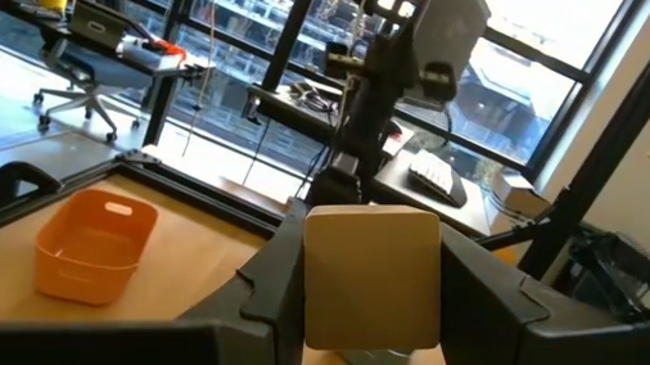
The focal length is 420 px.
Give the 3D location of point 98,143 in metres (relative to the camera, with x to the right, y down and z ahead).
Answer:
(-1.557, -0.270, 2.849)

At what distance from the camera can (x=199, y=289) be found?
1.827 feet

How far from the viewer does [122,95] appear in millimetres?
3402

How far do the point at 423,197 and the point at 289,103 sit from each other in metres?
0.46

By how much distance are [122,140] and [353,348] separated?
3.29 metres

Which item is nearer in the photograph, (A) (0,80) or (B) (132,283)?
(B) (132,283)

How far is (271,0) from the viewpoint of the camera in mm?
3349

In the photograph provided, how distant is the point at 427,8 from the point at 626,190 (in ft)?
8.54

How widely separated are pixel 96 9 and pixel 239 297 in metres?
2.21

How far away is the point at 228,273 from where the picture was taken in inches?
24.18

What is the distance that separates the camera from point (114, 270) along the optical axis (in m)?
0.44

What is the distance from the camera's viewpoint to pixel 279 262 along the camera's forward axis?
3.16 inches

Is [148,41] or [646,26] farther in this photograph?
[646,26]

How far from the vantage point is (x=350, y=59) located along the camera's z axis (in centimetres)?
55.8

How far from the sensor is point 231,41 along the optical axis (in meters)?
3.45

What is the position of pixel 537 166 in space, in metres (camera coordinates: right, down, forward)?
(1.796, -0.137, 3.470)

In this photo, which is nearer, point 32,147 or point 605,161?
point 605,161
